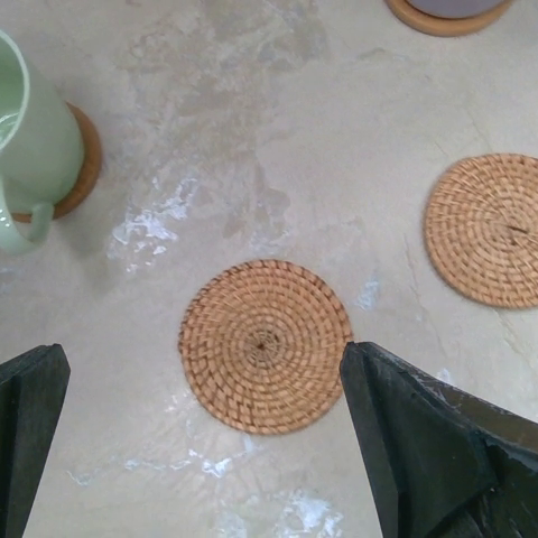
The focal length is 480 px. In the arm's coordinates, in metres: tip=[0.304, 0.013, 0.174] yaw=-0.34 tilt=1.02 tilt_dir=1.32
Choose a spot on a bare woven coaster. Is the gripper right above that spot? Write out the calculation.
Bare woven coaster: at (265, 335)
Where the gripper would land: (253, 360)
Offset right in the image ≈ 0.008 m
Offset up in the image ≈ 0.014 m
Image right, in the arm's axes = (cos(yaw), sin(yaw)) = (cos(-0.34), sin(-0.34)) = (0.943, -0.333)
Image up, in the arm's axes = (-sin(yaw), cos(yaw)) = (0.333, 0.943)
Move = offset right * image right + offset up * image up = 0.008 * (0.943, -0.333) + 0.014 * (0.333, 0.943) = (0.012, 0.011) m
New position = tip + move = (0.304, 0.013) + (0.012, 0.011) = (0.316, 0.024) m
Distance to move = sqrt(0.012^2 + 0.011^2) = 0.016 m
Lined up (within 0.02 m)? 0.016 < 0.02, so yes
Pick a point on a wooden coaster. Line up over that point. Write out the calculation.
Wooden coaster: at (439, 27)
Where the gripper would land: (253, 360)
Offset right in the image ≈ 0.125 m
Offset up in the image ≈ 0.215 m
Image right, in the arm's axes = (cos(yaw), sin(yaw)) = (cos(-0.34), sin(-0.34)) = (0.943, -0.333)
Image up, in the arm's axes = (-sin(yaw), cos(yaw)) = (0.333, 0.943)
Move = offset right * image right + offset up * image up = 0.125 * (0.943, -0.333) + 0.215 * (0.333, 0.943) = (0.189, 0.161) m
New position = tip + move = (0.304, 0.013) + (0.189, 0.161) = (0.493, 0.174) m
Distance to move = sqrt(0.189^2 + 0.161^2) = 0.248 m
Lined up to begin with (within 0.02 m)? 0.248 >= 0.02, so no
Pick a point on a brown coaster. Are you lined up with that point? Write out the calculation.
Brown coaster: at (509, 219)
Where the gripper would land: (253, 360)
Offset right in the image ≈ 0.158 m
Offset up in the image ≈ 0.084 m
Image right, in the arm's axes = (cos(yaw), sin(yaw)) = (cos(-0.34), sin(-0.34)) = (0.943, -0.333)
Image up, in the arm's axes = (-sin(yaw), cos(yaw)) = (0.333, 0.943)
Move = offset right * image right + offset up * image up = 0.158 * (0.943, -0.333) + 0.084 * (0.333, 0.943) = (0.177, 0.027) m
New position = tip + move = (0.304, 0.013) + (0.177, 0.027) = (0.481, 0.040) m
Distance to move = sqrt(0.177^2 + 0.027^2) = 0.179 m
Lined up (within 0.02 m)? 0.179 >= 0.02, so no
